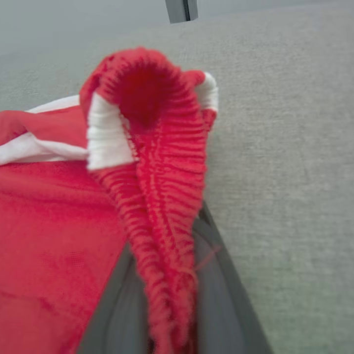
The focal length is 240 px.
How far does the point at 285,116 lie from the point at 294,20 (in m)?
0.127

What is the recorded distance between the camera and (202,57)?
0.629 ft

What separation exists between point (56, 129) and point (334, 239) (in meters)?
0.143

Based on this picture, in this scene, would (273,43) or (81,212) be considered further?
(273,43)

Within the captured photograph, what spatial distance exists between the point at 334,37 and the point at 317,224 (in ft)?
0.524

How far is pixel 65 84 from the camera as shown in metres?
0.208

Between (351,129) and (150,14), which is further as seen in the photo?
(150,14)

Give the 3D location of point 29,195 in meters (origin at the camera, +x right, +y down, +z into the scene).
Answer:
(-0.078, 0.010, 0.126)

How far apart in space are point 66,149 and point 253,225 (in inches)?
3.93

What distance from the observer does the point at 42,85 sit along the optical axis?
8.49 inches

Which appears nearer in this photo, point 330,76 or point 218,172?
point 218,172

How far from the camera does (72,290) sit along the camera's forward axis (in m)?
0.098

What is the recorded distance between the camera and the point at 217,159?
128 mm

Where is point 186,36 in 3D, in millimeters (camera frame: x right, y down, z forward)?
(9, -134, 224)

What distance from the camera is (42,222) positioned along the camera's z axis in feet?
0.389

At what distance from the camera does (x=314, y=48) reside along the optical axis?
6.74 inches

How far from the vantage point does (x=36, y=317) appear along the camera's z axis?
0.093m

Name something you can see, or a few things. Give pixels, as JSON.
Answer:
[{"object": "waistband", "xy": [158, 162]}]
